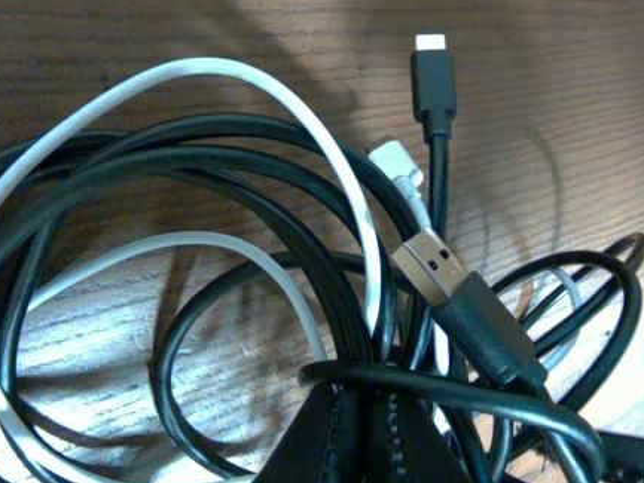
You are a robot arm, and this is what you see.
What would the black USB plug at pixel x=488, y=336 measure tip to tip?
1.4 in

Teleop here, how wide is the black USB plug at pixel x=488, y=336 so I can set the jaws?
0.5 in

